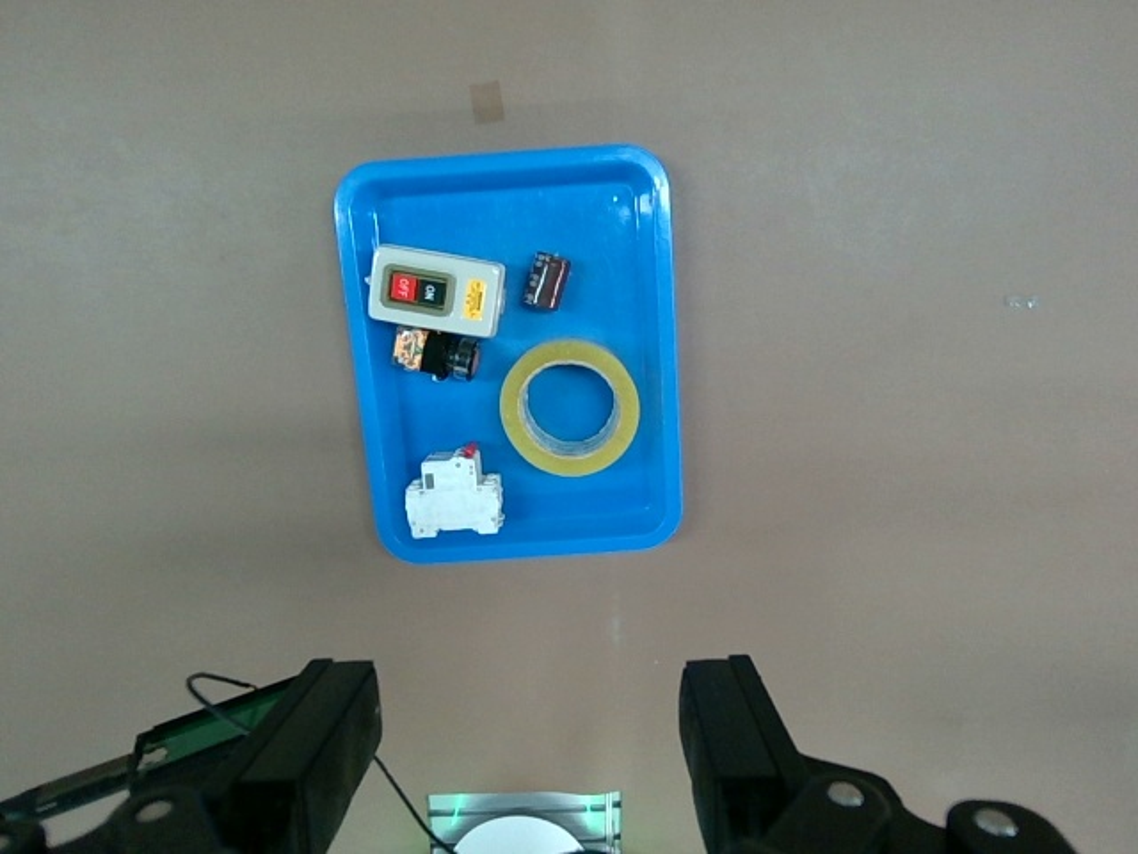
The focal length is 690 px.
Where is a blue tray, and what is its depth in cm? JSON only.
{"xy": [516, 541], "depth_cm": 60.0}
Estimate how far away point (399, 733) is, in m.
0.67
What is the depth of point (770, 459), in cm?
61.4
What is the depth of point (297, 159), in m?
0.55
